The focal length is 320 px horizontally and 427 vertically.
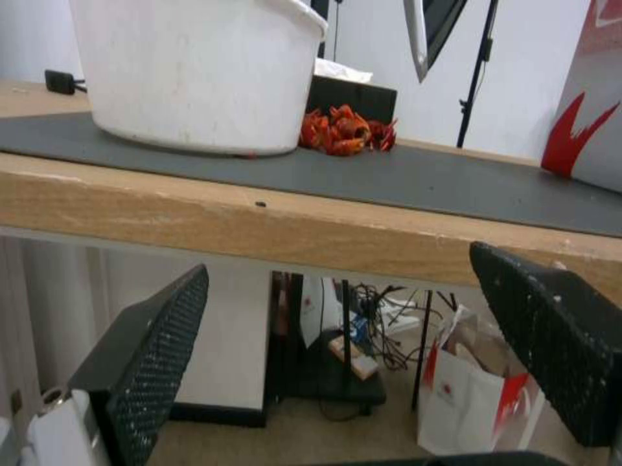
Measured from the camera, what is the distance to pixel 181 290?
95mm

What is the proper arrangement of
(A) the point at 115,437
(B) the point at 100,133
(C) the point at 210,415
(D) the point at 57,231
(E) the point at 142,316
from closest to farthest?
(A) the point at 115,437 < (E) the point at 142,316 < (D) the point at 57,231 < (B) the point at 100,133 < (C) the point at 210,415

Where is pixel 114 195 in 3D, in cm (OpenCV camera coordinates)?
(-9.6, -1.6, 15.3)

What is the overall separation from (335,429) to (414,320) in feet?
2.46

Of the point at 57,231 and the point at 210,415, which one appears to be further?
the point at 210,415

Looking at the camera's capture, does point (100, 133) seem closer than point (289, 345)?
Yes

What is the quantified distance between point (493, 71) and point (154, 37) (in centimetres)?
308.0

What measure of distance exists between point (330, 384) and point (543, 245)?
1049mm

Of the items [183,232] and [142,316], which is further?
[183,232]

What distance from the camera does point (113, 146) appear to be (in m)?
0.22

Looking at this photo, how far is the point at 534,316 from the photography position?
84 millimetres

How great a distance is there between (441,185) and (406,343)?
4.373 ft

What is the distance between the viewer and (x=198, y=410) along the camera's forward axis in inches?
40.10

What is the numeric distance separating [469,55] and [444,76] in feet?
0.73

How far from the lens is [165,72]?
209mm

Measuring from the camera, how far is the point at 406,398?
122.8cm

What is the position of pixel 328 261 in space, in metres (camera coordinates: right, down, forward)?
(0.010, 0.009, 0.164)

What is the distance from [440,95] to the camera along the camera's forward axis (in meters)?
2.69

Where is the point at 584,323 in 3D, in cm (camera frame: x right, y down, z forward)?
(6.3, 1.5, 7.0)

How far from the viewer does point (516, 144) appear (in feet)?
9.30

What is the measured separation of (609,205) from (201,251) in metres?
0.41

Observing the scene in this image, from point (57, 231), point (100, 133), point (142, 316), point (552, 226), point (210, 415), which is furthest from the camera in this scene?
point (210, 415)

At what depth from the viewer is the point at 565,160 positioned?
1.630ft
